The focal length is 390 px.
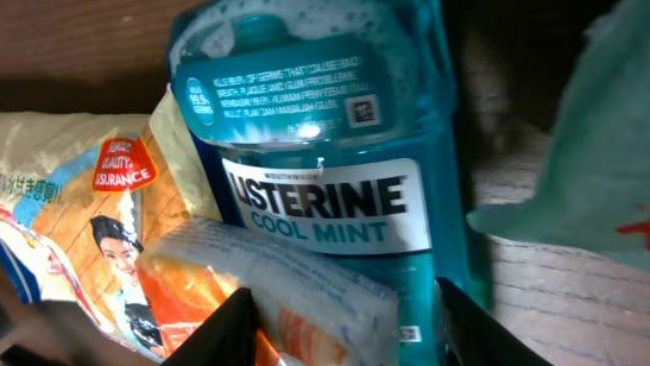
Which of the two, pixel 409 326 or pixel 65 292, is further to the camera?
pixel 65 292

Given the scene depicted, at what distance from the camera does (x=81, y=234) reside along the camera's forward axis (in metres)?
0.13

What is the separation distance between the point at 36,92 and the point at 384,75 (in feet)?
0.65

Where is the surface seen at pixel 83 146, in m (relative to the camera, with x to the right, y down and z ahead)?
(-0.079, -0.012, 0.127)

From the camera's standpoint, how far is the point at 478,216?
0.08 m

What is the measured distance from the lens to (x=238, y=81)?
0.08 m

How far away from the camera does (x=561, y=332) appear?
121 millimetres

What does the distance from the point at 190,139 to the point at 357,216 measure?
5.6cm

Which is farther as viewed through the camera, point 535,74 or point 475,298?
point 475,298

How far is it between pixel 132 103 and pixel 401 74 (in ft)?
0.43

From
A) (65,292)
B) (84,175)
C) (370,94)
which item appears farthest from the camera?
(65,292)

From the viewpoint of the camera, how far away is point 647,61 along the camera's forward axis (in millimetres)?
56

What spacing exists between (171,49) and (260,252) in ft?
0.18

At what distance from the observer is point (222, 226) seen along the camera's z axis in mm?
114

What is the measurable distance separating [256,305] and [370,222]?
0.03 meters

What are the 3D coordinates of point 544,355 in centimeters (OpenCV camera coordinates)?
(7.4, 5.8, 12.9)

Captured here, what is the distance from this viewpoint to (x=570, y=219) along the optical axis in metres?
0.07

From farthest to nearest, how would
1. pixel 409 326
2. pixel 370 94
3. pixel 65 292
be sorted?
1. pixel 65 292
2. pixel 409 326
3. pixel 370 94

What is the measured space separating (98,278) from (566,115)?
0.485 feet

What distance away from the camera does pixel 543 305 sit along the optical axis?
0.12 meters

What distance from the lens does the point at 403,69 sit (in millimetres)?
70

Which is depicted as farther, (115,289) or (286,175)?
(115,289)

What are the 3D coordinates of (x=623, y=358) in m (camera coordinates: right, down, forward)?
(0.091, 0.054, 0.116)
